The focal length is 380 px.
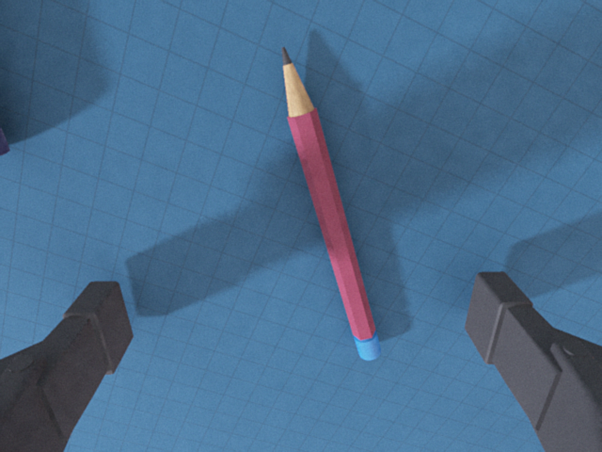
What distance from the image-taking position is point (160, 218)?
114 mm

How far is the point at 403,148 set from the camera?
10.7cm

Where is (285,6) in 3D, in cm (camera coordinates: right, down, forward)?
(-0.4, -5.2, 9.1)

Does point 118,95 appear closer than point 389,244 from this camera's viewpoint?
Yes

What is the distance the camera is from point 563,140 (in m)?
0.11

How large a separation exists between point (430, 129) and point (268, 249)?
59 millimetres

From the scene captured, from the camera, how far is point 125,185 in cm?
10.9

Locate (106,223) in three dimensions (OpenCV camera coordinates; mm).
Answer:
(-58, -1, 114)

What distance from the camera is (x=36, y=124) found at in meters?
0.10

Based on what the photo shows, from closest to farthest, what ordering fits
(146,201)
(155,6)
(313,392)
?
1. (155,6)
2. (146,201)
3. (313,392)

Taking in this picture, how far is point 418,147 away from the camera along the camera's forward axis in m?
0.11

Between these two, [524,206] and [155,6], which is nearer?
[155,6]

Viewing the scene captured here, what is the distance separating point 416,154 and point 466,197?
2.1 cm

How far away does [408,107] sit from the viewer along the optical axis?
0.10m

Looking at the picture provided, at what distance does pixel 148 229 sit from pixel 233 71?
5.3cm

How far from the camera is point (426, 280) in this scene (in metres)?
0.13

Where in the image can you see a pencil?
(329, 210)

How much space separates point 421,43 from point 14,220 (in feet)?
0.41
